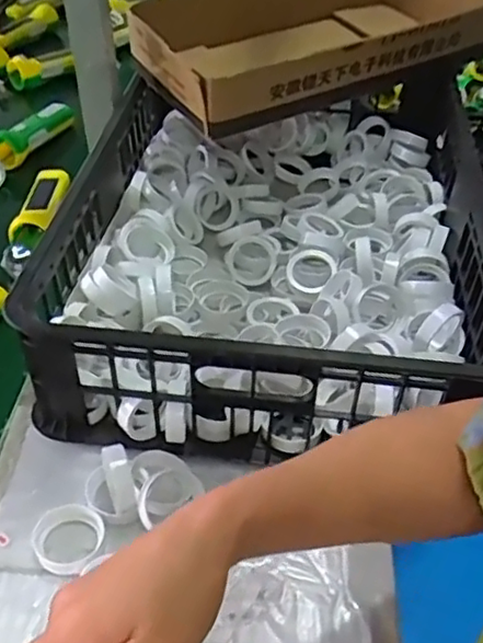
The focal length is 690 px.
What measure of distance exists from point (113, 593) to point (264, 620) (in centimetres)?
22.8

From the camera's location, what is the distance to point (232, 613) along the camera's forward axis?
0.485 metres

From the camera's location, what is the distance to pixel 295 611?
48.9 centimetres

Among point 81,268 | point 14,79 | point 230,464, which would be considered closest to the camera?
point 230,464

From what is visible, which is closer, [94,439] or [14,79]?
[94,439]

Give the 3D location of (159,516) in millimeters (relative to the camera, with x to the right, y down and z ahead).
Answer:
(-64, 153, 529)

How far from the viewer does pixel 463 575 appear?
1.580 ft

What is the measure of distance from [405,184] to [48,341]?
1.746ft

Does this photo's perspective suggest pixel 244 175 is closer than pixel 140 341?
No

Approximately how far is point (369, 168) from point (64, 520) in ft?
2.123

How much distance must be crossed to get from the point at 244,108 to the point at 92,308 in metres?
0.286

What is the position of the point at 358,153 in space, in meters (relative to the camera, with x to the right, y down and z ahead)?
(0.162, -0.232, 0.968)

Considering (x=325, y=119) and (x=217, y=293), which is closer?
(x=217, y=293)

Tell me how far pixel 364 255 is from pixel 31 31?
0.907 metres

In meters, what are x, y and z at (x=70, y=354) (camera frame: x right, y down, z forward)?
(-0.135, 0.026, 0.536)

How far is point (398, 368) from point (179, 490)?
200 mm

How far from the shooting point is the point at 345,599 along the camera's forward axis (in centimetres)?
49.8

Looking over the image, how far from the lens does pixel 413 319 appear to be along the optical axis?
0.674 metres

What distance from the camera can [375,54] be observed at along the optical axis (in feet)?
2.670

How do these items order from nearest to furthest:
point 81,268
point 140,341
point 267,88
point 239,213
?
point 140,341 < point 81,268 < point 267,88 < point 239,213

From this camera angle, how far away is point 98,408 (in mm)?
618

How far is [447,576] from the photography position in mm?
487

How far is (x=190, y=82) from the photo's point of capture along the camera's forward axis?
0.736 m
